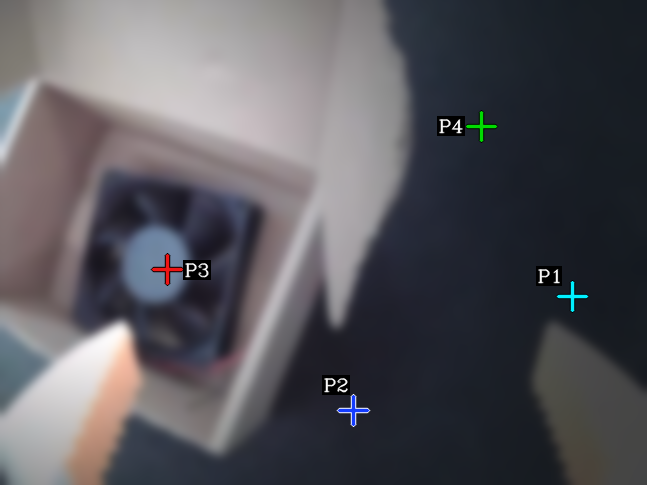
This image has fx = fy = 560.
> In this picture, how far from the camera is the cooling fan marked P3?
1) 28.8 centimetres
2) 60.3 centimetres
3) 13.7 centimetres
1
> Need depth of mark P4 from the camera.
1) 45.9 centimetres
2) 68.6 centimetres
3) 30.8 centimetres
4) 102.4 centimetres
3
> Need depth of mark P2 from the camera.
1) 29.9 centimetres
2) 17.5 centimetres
1
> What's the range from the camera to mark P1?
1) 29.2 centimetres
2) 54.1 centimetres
1
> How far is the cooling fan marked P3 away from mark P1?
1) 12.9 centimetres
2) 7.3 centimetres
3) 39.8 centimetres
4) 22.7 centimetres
4
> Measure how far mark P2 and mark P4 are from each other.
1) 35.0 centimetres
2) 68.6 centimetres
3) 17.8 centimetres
3
